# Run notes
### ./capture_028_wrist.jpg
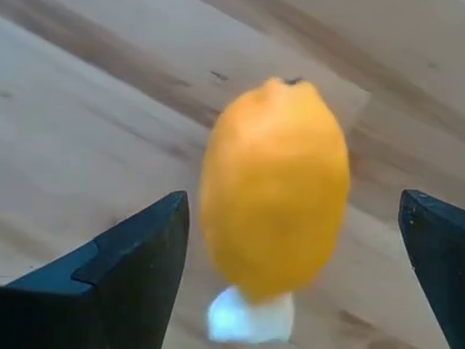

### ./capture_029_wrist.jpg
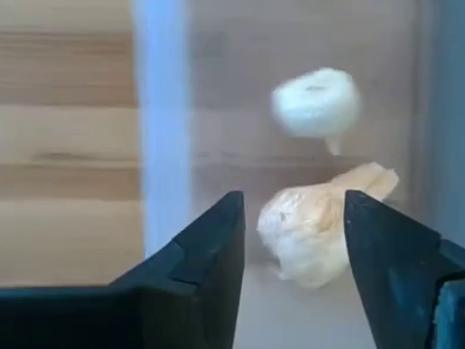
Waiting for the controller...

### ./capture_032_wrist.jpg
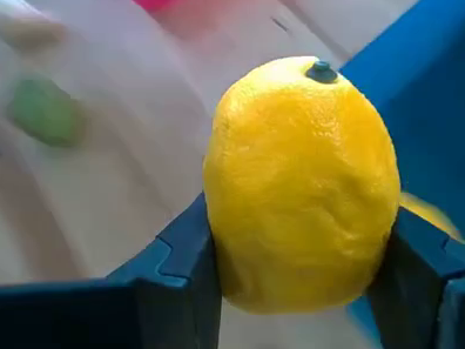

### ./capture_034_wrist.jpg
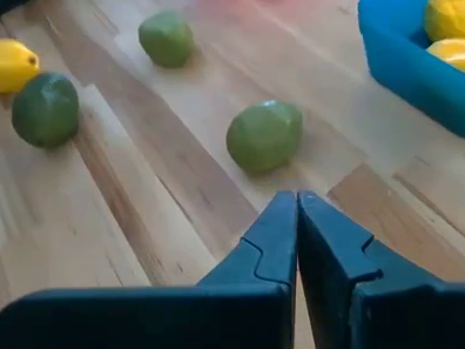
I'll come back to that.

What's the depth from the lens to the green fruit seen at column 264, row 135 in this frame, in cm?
Approx. 26.2 centimeters
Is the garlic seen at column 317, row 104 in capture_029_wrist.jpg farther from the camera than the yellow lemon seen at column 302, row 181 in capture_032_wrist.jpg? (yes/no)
Yes
